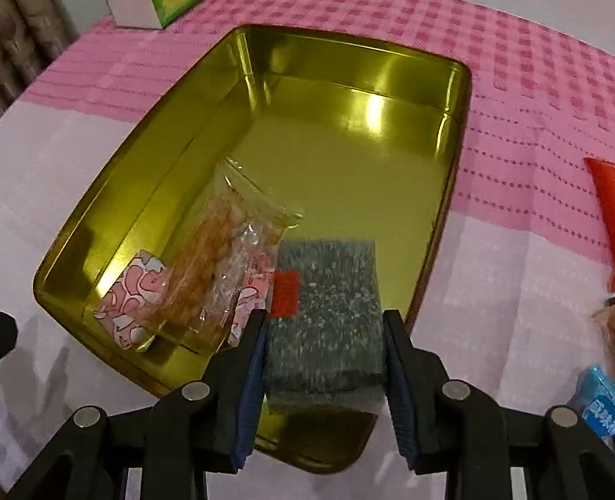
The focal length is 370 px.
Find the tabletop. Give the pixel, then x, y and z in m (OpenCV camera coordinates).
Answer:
[507, 274], at (0.111, 0.015, 0.186)

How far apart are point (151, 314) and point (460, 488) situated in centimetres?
16.0

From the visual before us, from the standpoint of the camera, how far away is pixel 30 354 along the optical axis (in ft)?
0.62

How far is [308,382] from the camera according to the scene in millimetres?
99

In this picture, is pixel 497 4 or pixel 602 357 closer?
pixel 602 357

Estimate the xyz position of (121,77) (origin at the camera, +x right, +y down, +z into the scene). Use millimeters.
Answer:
(-189, -169, 312)

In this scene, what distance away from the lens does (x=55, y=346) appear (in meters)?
0.19

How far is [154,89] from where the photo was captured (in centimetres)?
29.3

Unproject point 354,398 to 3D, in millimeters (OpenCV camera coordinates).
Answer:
(13, 42, 100)

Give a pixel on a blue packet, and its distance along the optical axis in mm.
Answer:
(603, 404), 126 mm

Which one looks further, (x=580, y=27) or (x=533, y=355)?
(x=580, y=27)

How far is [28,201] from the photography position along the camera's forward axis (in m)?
0.25

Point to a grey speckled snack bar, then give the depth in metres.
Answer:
(322, 328), 0.105 metres

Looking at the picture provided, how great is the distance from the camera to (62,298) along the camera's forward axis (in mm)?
176

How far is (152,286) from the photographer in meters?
0.18

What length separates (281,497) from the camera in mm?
148

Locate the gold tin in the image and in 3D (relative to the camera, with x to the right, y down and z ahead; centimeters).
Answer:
[181,129], at (-8.5, -7.9, 22.9)

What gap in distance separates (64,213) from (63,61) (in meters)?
0.27

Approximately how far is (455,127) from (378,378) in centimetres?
18.5

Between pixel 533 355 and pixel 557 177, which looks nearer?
pixel 533 355

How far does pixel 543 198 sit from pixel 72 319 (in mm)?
286
